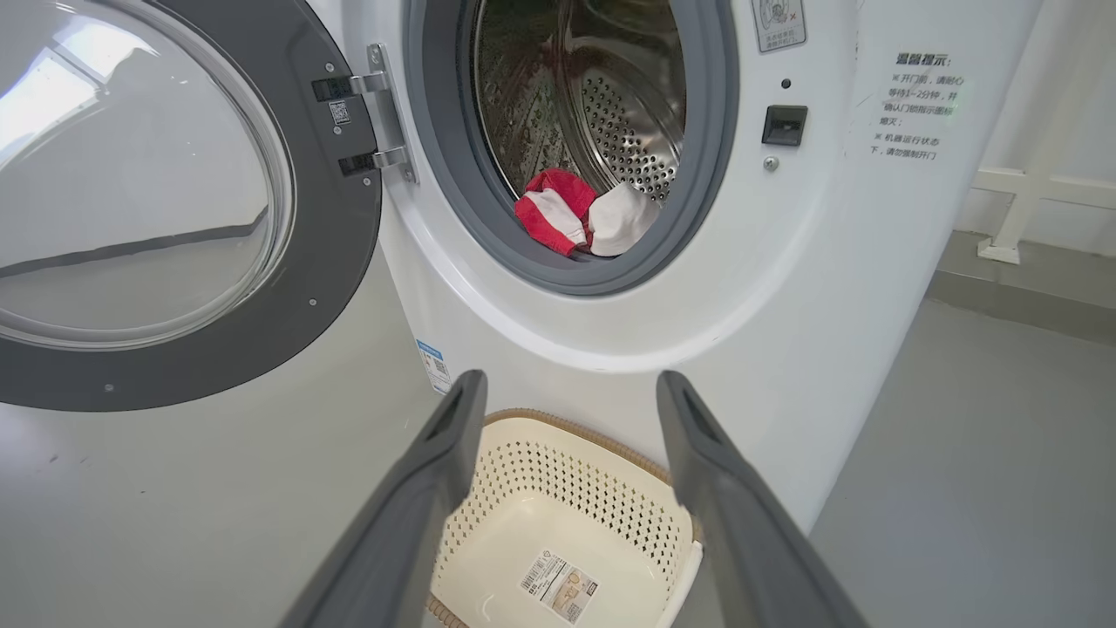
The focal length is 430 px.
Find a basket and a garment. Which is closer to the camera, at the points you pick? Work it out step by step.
Basket: pixel (571, 548), depth ≈ 51.9 cm
Garment: pixel (625, 210), depth ≈ 42.3 cm
Comparison: 42.3 < 51.9
Answer: garment
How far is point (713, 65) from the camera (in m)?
0.24
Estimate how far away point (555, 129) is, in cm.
69.7
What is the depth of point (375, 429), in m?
0.72
